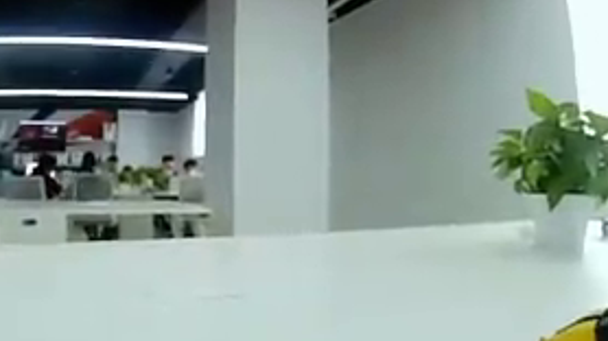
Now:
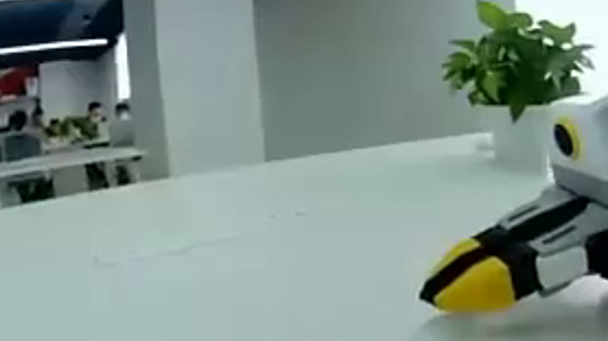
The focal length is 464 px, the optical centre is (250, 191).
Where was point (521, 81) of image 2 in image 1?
[562, 171]
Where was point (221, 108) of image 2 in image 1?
[290, 175]
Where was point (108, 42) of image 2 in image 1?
[188, 98]
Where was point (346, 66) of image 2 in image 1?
[414, 144]
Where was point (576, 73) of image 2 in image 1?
out of view
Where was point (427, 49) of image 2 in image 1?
[492, 132]
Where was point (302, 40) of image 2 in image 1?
[374, 115]
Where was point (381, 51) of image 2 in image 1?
[448, 132]
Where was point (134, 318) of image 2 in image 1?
[173, 340]
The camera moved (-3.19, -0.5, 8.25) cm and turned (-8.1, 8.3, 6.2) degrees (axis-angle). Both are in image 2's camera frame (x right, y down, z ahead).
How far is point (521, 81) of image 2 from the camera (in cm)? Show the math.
In image 1: (562, 171)
Lens distortion: too large to triangulate
Depth by eye ≈ 83.2 cm
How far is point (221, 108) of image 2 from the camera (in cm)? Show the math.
In image 1: (290, 175)
Lens distortion: small
Without the rotation = (290, 175) rotated by (8.1, -8.3, -6.2) degrees = (217, 108)
Shift in x = 217 - 221 = -4 px, too small to triangulate
Depth by eye ≈ 344.1 cm
